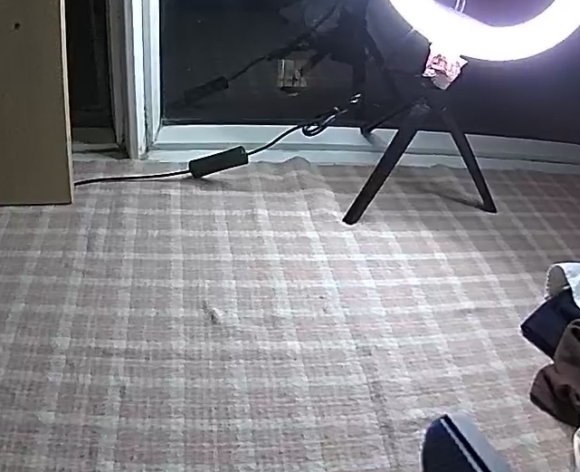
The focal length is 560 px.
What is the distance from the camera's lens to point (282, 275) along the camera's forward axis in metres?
0.52

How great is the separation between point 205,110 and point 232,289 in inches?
11.79

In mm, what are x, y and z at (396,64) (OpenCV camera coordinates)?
(147, -224, 709)

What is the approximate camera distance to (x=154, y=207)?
0.59m

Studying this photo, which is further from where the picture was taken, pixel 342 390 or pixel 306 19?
pixel 306 19

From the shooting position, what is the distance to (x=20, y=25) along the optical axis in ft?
1.60

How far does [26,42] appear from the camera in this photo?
0.50m

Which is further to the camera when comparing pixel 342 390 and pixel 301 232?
pixel 301 232

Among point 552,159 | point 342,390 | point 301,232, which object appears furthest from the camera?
point 552,159

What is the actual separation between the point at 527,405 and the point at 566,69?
577mm

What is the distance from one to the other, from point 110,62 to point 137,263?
10.54 inches

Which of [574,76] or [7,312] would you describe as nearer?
[7,312]

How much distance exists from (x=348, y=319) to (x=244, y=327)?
0.09 meters

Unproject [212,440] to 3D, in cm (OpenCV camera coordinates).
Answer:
(-5.1, 14.1, 36.6)

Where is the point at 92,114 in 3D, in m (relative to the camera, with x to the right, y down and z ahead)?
(-0.251, -0.160, 0.679)

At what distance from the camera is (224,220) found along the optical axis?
584 millimetres

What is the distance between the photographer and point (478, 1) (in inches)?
21.58

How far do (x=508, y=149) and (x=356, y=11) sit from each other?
322 mm

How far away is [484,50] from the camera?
0.52m

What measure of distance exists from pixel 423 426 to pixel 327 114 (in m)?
0.46

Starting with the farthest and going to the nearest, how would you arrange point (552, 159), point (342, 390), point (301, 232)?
point (552, 159) → point (301, 232) → point (342, 390)

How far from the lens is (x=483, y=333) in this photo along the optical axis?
48.8cm

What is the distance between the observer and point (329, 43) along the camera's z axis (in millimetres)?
685
